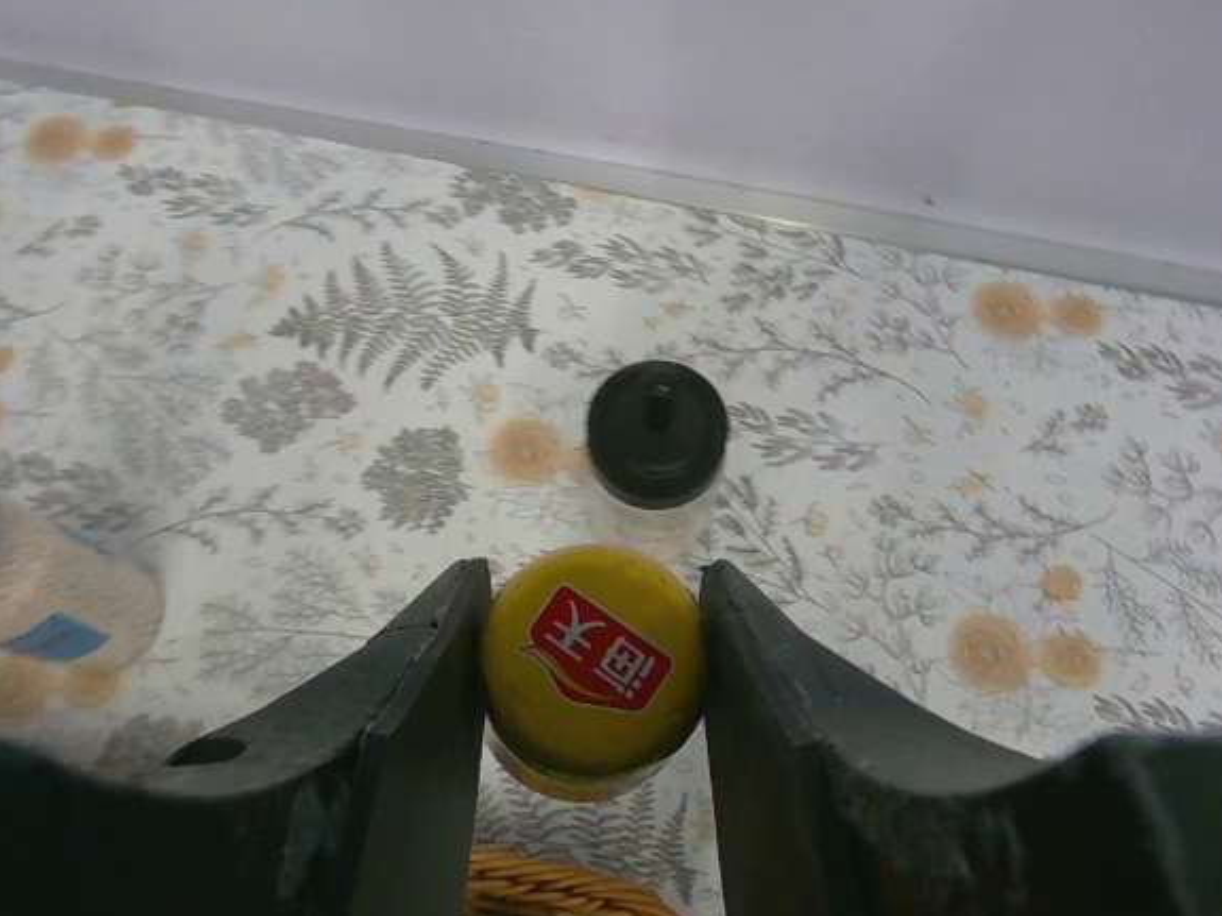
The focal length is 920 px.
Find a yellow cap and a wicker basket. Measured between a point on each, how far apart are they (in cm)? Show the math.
Yellow cap: pixel (593, 638), depth ≈ 12.3 cm
Wicker basket: pixel (568, 914), depth ≈ 37.1 cm
Gap across the image ≈ 16.0 cm
Depth gap = 37.1 - 12.3 = 24.8 cm
Straight-line distance = sqrt(gap across the image^2 + depth gap^2) = sqrt(16.0^2 + 24.8^2) = 29.5 cm
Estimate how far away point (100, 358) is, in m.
0.537
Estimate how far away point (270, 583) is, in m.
0.484
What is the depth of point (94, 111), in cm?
60.8
